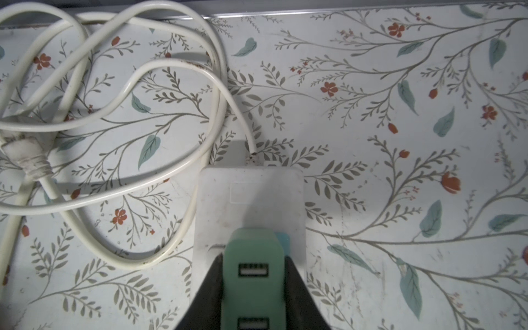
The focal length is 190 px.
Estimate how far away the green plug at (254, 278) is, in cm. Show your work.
Actual size ~ 2.6 cm
Edge pixels: (222, 278), (284, 278)
Apparent size = 284 - 222 = 62 px
Depth = focal length * actual size / apparent size = 190 * 2.6 / 62 = 8.0 cm
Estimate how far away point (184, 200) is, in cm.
16.4
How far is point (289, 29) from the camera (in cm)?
19.2
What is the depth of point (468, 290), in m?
0.142
